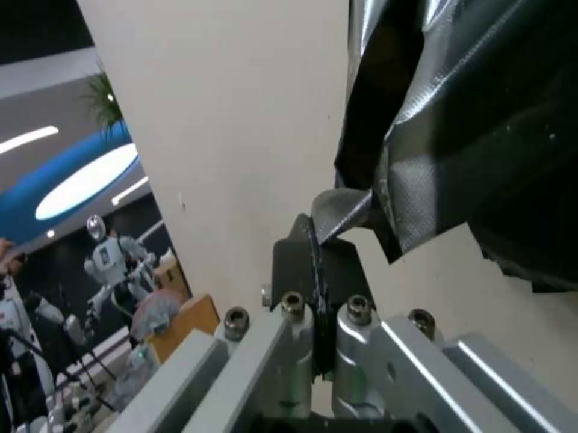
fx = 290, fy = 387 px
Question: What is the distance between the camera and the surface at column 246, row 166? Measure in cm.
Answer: I'd say 76 centimeters.

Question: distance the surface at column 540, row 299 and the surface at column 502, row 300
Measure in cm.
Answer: roughly 4 centimeters

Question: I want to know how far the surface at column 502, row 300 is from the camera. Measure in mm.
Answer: Its depth is about 380 millimeters.

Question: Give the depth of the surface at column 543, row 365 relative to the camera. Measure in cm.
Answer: Close to 37 centimeters.

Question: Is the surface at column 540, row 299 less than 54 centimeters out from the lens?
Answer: Yes.

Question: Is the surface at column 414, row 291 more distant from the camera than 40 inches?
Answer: No.

